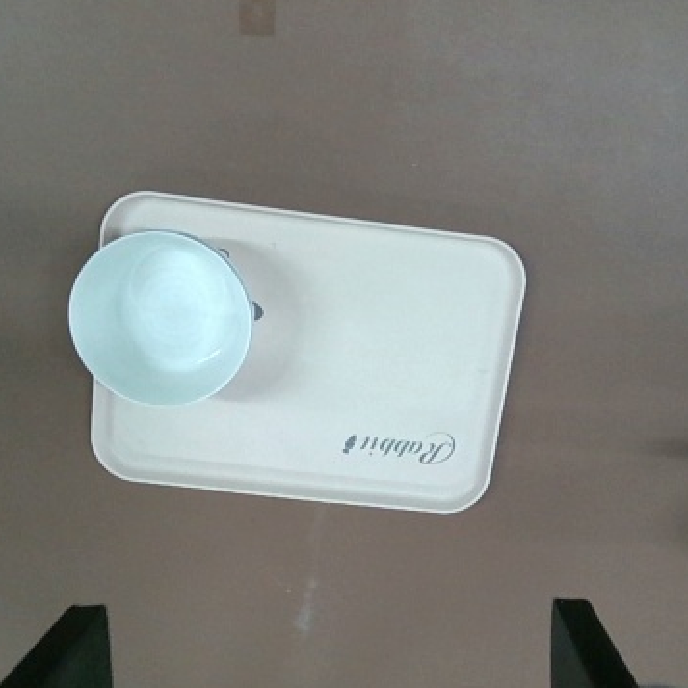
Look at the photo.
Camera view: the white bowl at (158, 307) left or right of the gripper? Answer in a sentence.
From the hand's current position, the white bowl at (158, 307) is to the left.
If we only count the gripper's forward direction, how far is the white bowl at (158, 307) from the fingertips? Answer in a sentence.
The forward offset of the white bowl at (158, 307) from the gripper's fingertips along the gripper's axis is 14.6 inches.
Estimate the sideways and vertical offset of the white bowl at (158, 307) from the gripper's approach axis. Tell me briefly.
Move the gripper 5.8 inches left and 1.9 inches up.
